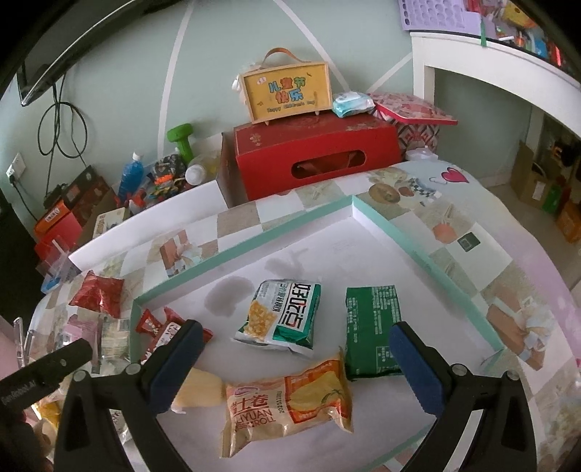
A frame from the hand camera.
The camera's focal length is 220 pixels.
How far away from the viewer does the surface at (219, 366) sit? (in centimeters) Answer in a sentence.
It's about 17.5cm away.
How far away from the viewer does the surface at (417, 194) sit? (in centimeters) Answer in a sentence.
It's about 26.7cm away.
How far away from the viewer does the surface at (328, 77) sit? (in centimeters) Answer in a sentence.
It's about 39.1cm away.
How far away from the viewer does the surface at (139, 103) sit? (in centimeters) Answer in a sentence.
It's about 38.5cm away.
